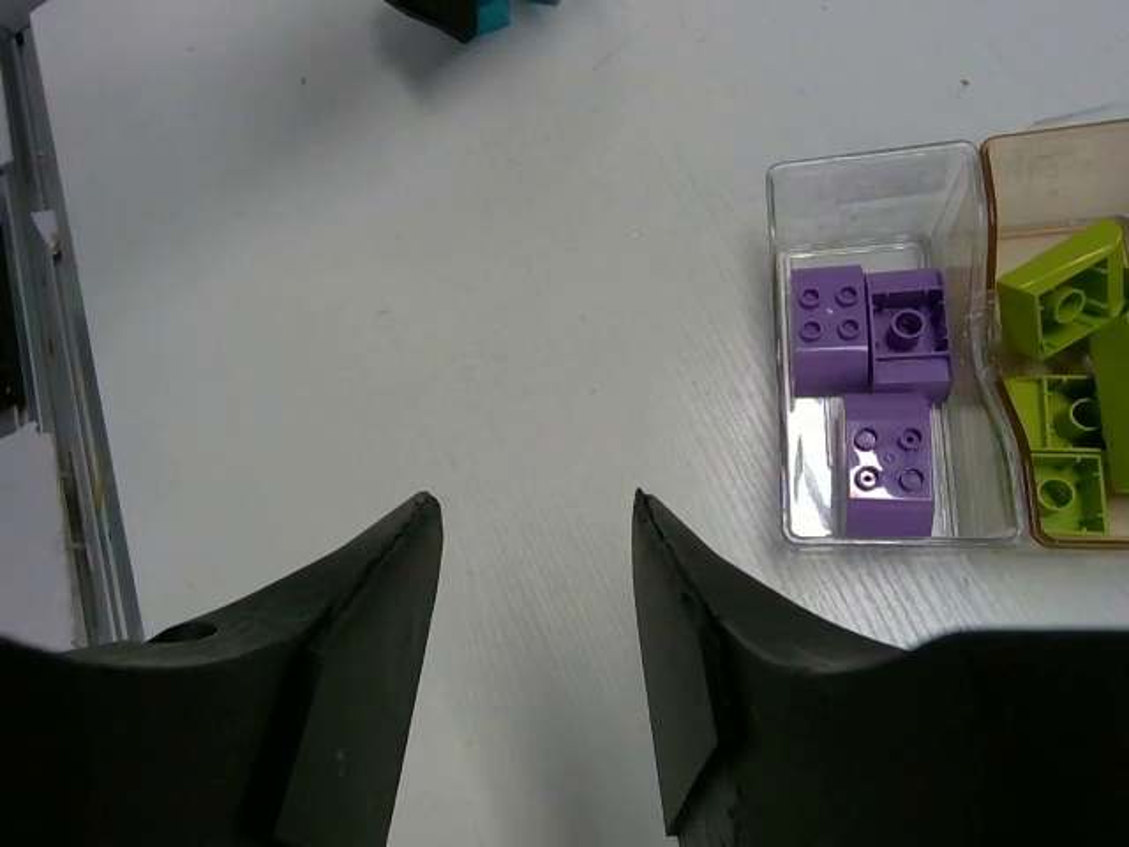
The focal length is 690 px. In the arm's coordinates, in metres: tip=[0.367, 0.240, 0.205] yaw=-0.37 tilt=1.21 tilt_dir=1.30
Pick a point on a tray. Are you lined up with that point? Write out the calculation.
Tray: at (874, 163)
Going straight down, the gripper lands at: (651, 590)
Offset right in the image ≈ 0.106 m
Offset up in the image ≈ 0.164 m
Image right, in the arm's axes = (cos(yaw), sin(yaw)) = (cos(-0.37), sin(-0.37)) = (0.932, -0.362)
Image up, in the arm's axes = (-sin(yaw), cos(yaw)) = (0.362, 0.932)
Move = offset right · image right + offset up · image up = 0.106 · (0.932, -0.362) + 0.164 · (0.362, 0.932) = (0.158, 0.114) m
Target = tip + move = (0.367, 0.240) + (0.158, 0.114) = (0.525, 0.354) m
Length of the move = √(0.158² + 0.114²) = 0.195 m
Lined up (within 0.02 m)? 0.195 ≥ 0.02, so no
